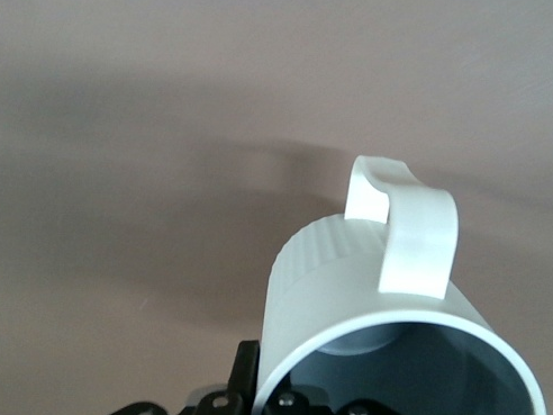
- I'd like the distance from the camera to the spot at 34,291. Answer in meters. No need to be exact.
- I'd estimate 0.27m.
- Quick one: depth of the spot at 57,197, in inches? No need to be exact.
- I'd estimate 10in.
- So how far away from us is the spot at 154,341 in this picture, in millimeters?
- Roughly 276mm.
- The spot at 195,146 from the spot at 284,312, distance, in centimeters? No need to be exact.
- My estimate is 13cm.
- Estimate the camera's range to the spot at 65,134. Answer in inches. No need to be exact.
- I'd estimate 10in.
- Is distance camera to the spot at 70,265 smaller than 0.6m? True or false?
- true
